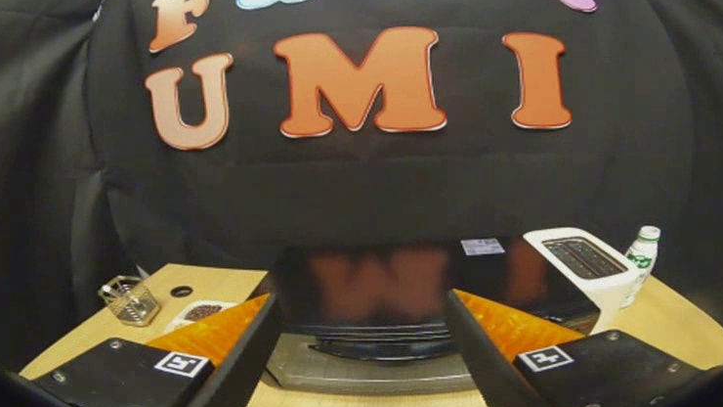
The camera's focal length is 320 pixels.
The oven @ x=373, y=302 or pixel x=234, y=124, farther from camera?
pixel x=234, y=124
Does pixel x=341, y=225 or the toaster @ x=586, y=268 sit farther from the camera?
pixel x=341, y=225
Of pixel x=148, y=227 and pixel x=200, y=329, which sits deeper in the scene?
pixel x=148, y=227
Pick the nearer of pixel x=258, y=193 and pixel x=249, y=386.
pixel x=249, y=386
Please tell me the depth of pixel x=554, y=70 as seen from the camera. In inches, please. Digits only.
21.6
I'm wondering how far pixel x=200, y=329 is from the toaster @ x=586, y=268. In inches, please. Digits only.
17.3
